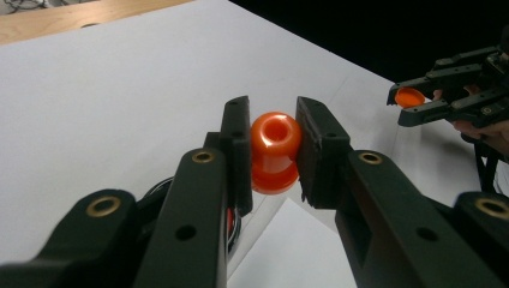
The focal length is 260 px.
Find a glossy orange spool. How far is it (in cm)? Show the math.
Pixel: (276, 135)
Edges: (276, 112), (276, 193)
Size in pixels = 193 - 112 = 81 px
True size ~ 3.2 cm
Distance from the camera = focal length * true size / size in pixels = 260 * 3.2 / 81 = 10.3 cm
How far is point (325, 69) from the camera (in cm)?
41.0
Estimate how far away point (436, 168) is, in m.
0.303
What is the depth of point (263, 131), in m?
0.095
